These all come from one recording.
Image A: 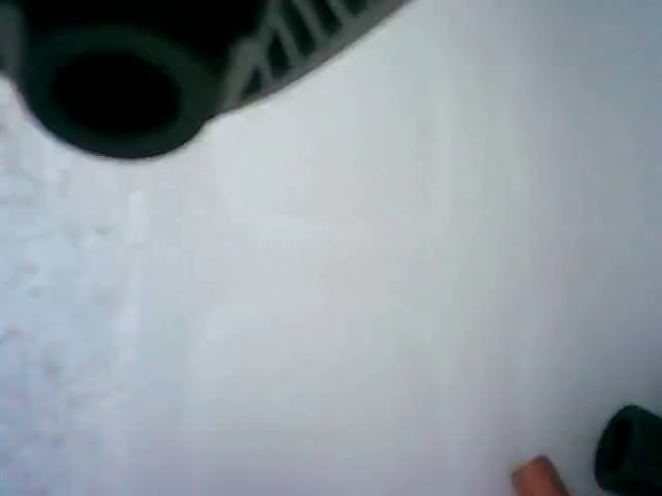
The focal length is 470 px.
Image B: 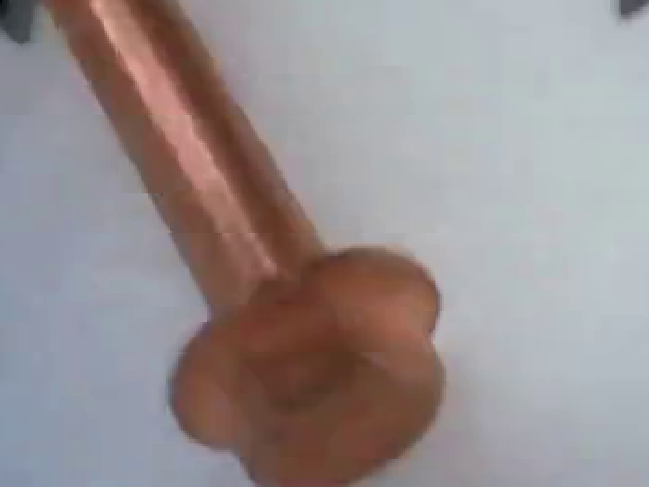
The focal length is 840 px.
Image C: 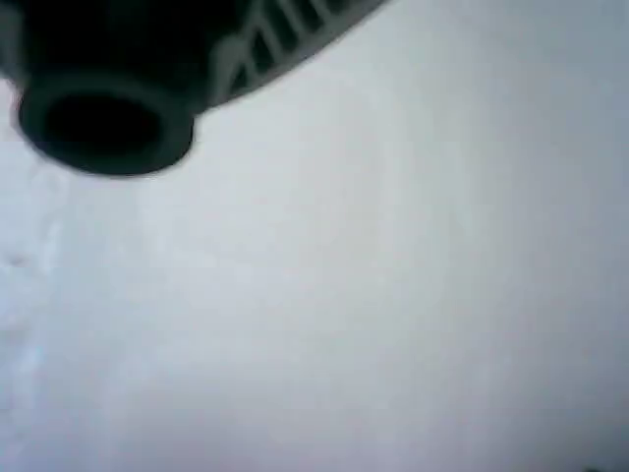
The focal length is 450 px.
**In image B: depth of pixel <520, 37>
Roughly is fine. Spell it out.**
thirteen centimetres

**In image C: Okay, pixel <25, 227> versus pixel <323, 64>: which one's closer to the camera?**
pixel <323, 64>

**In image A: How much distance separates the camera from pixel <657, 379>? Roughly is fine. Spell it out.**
twenty-five centimetres

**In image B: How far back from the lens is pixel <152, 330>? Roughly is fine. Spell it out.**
sixteen centimetres

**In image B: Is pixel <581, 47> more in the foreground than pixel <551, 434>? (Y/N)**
Y

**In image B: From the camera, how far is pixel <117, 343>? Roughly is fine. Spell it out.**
sixteen centimetres

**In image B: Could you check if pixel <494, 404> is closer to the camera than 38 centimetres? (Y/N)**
Y

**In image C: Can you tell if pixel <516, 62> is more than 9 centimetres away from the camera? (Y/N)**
Y

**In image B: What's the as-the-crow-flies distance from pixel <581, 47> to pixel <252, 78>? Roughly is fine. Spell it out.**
five centimetres

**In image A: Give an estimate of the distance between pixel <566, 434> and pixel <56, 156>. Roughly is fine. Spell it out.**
thirty centimetres

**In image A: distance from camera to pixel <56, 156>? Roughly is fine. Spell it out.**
twenty-two centimetres

